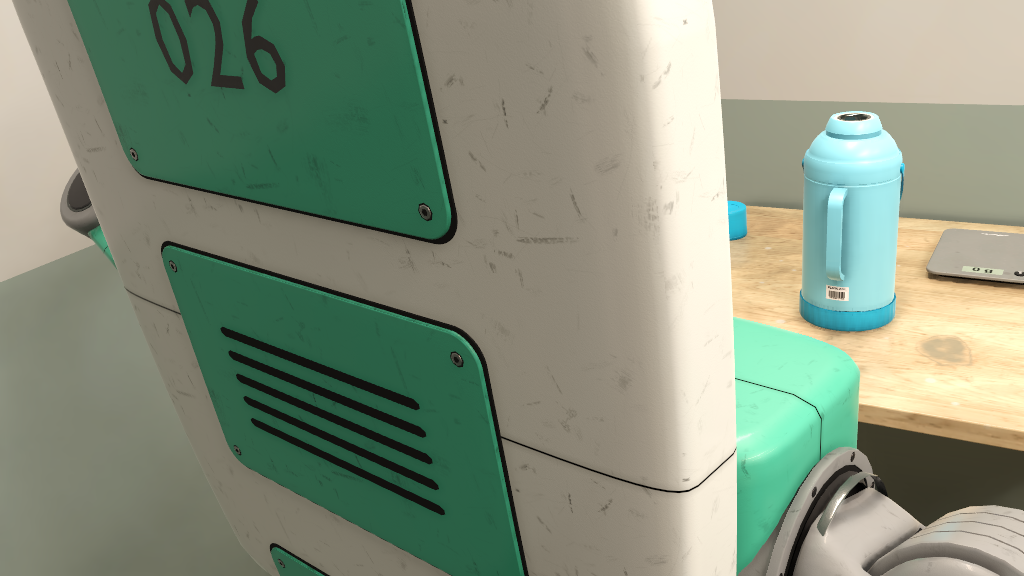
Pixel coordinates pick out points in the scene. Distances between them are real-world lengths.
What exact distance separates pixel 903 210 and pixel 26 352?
157.9 centimetres

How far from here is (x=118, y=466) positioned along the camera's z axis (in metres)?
1.582

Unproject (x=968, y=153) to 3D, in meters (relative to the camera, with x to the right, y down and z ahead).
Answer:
(0.852, -0.251, 1.812)

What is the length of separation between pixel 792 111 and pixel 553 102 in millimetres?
1747

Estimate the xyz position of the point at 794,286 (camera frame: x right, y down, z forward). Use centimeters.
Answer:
(47.7, -0.3, 163.9)

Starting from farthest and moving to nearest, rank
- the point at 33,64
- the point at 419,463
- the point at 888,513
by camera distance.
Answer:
the point at 33,64
the point at 888,513
the point at 419,463

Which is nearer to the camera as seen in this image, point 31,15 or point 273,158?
point 273,158

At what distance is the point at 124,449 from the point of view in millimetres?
1588

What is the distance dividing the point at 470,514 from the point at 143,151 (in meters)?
0.260

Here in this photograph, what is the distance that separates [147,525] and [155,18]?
1.386m

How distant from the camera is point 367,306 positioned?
0.443 metres

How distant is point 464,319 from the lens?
40.1cm

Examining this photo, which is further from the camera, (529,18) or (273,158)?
(273,158)

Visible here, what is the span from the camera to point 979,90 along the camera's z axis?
1.763 metres

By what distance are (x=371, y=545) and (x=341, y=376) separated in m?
0.126

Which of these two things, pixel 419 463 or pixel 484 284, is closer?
pixel 484 284

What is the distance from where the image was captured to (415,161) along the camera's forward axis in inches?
14.67

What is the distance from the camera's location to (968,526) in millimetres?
475

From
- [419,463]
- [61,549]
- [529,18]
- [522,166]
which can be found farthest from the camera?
[61,549]

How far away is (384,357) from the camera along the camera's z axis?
451 millimetres

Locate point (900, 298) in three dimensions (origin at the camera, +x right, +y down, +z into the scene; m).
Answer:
(0.622, 0.017, 1.555)

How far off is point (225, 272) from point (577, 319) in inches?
9.48

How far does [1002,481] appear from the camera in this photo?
2016 millimetres
